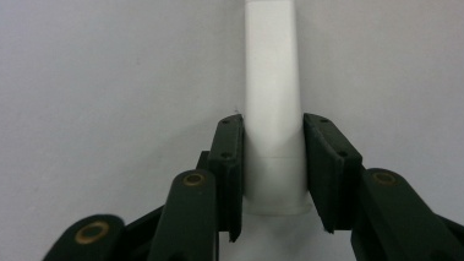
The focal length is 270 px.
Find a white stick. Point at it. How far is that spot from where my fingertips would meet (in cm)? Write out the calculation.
Where the fingertips would meet: pixel (273, 135), depth ~ 11.4 cm
White stick: pixel (274, 173), depth ~ 7.6 cm
Ahead = object depth - fingertip depth = 7.6 - 11.4 = -3.8 cm
Right of the fingertips ~ -0.3 cm
Down from the fingertips ~ 0.8 cm
Straight-line distance = sqrt(ahead**2 + right**2 + down**2) = sqrt((-3.8)**2 + (-0.3)**2 + 0.8**2) = 3.9 cm
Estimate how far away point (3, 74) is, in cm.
11.5
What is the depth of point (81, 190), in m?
0.108
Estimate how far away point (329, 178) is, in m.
0.068
